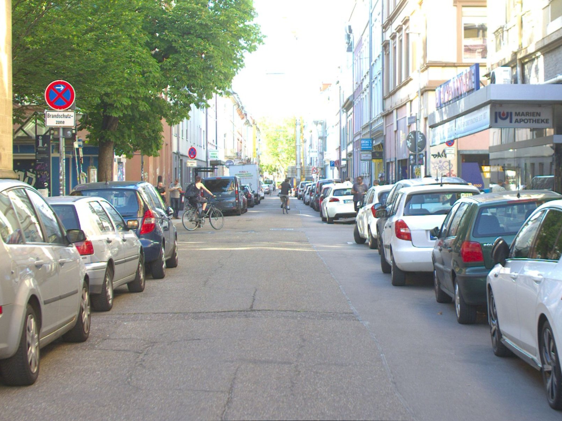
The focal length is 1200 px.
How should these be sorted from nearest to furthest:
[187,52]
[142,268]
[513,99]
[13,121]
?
[142,268]
[513,99]
[13,121]
[187,52]

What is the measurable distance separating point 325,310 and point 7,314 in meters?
6.23

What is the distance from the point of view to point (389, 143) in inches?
2670

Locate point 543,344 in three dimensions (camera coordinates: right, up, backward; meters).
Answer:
(1.92, -0.97, -8.77)

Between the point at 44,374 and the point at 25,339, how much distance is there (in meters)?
0.40

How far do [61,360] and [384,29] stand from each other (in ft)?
204

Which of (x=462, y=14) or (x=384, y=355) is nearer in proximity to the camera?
(x=384, y=355)

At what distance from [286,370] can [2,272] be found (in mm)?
2500

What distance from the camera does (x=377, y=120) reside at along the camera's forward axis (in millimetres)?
77011

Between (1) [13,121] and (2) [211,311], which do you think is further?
(1) [13,121]

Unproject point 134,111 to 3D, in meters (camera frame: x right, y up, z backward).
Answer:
(-4.73, 3.19, -38.85)

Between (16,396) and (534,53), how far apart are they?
20550 millimetres

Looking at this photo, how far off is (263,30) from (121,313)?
95.5ft

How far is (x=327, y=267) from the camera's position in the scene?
21393mm

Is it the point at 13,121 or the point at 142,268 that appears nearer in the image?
the point at 142,268

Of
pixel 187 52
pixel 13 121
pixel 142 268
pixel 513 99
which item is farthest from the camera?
pixel 187 52

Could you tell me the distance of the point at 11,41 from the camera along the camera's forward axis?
27.3 meters

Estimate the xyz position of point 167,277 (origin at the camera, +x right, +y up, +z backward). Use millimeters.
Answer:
(-1826, -1070, -19346)

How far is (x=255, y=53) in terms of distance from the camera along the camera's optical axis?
42.5m

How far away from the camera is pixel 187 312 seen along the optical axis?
1421cm

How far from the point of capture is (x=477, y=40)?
149 feet

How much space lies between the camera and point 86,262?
449 inches

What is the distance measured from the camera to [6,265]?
28.2 ft
